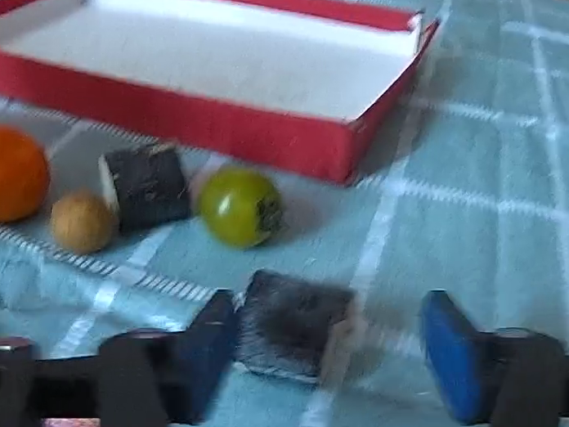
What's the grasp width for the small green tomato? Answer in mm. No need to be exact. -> About 35 millimeters across.
